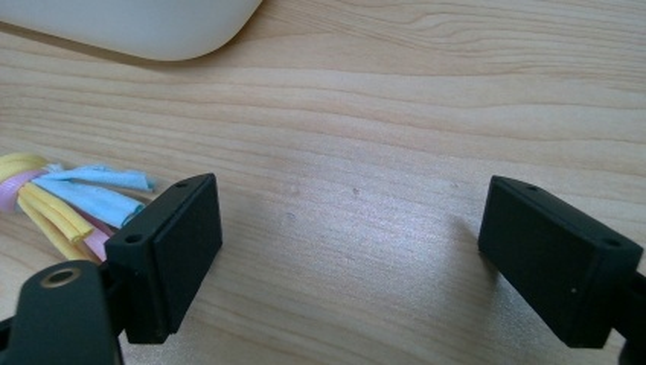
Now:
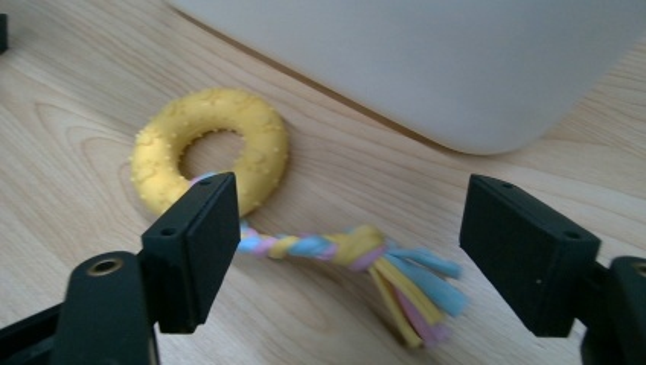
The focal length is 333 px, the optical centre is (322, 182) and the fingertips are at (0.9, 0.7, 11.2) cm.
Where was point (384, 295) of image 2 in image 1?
[41, 227]
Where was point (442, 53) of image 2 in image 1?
out of view
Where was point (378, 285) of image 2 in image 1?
[32, 217]
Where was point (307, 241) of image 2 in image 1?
out of view
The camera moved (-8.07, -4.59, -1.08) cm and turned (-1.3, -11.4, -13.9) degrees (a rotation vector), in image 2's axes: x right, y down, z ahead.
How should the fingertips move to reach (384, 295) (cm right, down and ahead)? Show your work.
Match in image 1: (41, 227)
Lens distortion: small
With the camera's turn undone = (41, 227) rotated by (1.3, 11.4, 13.9) degrees = (138, 162)
Shift in x = 138 - 384 = -246 px
Pixels from centre = 138 - 322 = -184 px
Depth = (focal length * move right - pixels from centre * move ahead) / shift = (333 * (-8.07) - (-184) * (-1.08)) / (-246) = (-2687.31 - 198.72) / (-246) = -2886.03 / (-246) = 11.7 cm
Right of the camera = (x - centre x) * depth / focal length = (384 - 322) * 11.7 / 333 = 2.2 cm
Down from the camera = (y - centre y) * depth / focal length = (295 - 182) * 11.7 / 333 = 4.0 cm
Offset = (right, down, depth) - fingertips = (2.2, 4.0, 11.7) - (0.9, 0.7, 11.2) = (1.3, 3.3, 0.5) cm
Would the fingertips close on that exact spot? no
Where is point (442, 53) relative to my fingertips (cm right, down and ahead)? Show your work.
Match in image 1: out of view, so can't triangulate
Estimated depth ≈ 11.4 cm
Right of the camera = (x - centre x) * depth / focal length = (442 - 322) * 11.4 / 333 = 4.1 cm
Down from the camera = (y - centre y) * depth / focal length = (53 - 182) * 11.4 / 333 = -4.4 cm
Offset = (right, down, depth) - fingertips = (4.1, -4.4, 11.4) - (0.9, 0.7, 11.2) = (3.2, -5.1, 0.2) cm
Would the fingertips close on that exact spot? no
